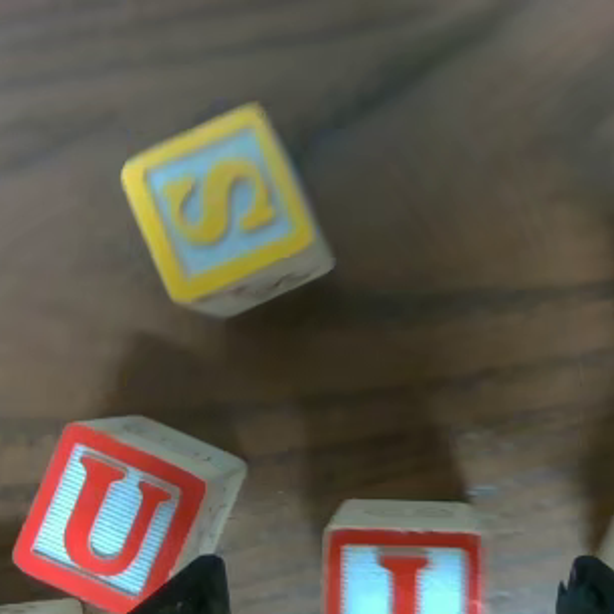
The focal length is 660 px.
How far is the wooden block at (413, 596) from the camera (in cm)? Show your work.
Actual size ≈ 2.9 cm
Edges: (326, 595), (482, 598)
Apparent size = √((482 − 326)² + (598 − 595)²) = 156 px
Distance from the camera = focal length × actual size ÷ apparent size = 660 × 2.9 ÷ 156 = 12.3 cm
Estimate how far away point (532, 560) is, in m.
0.15
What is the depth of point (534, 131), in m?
0.15
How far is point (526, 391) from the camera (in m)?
0.15
